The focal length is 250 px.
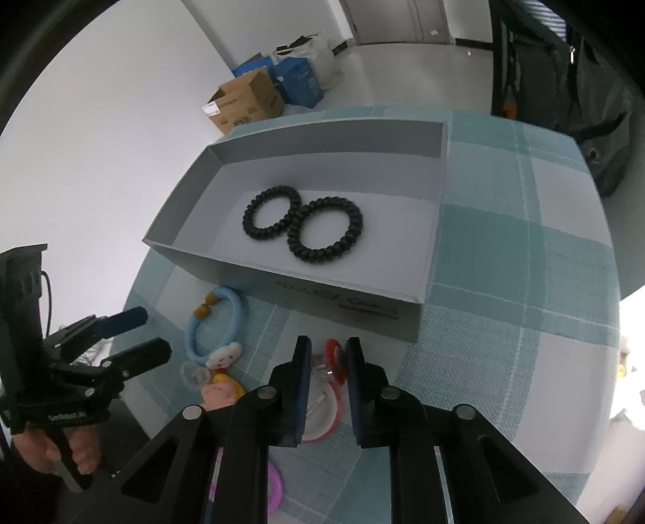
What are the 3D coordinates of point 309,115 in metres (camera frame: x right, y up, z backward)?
(-0.024, 0.201, -0.254)

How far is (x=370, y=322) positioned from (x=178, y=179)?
1.09 metres

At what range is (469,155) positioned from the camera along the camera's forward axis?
159 millimetres

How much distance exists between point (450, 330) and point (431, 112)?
0.21 meters

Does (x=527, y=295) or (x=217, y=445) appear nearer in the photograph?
(x=217, y=445)

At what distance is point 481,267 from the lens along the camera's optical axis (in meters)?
0.12

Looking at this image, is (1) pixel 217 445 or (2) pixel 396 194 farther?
(2) pixel 396 194

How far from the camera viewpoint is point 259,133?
5.76 inches

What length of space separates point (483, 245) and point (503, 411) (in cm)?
9.5

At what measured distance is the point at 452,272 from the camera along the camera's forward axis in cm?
12.9

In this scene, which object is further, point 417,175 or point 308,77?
point 308,77

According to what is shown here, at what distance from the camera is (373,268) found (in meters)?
0.14

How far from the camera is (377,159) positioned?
0.14m

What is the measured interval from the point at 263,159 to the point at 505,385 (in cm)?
21.6

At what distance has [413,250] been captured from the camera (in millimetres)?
140

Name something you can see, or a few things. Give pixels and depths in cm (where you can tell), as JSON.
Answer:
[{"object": "red-rimmed white bracelet", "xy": [323, 418]}, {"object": "soft cartoon figure charm", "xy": [221, 394], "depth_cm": 12.5}, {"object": "pink ring", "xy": [274, 491]}, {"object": "checked cloth", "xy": [523, 257], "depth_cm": 11.5}, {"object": "grey box", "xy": [306, 282], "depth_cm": 8.4}, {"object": "light blue ring", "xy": [213, 326]}]

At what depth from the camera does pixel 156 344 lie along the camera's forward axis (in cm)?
13.1

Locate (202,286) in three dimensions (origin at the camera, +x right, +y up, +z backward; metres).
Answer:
(-0.105, -0.005, -0.188)
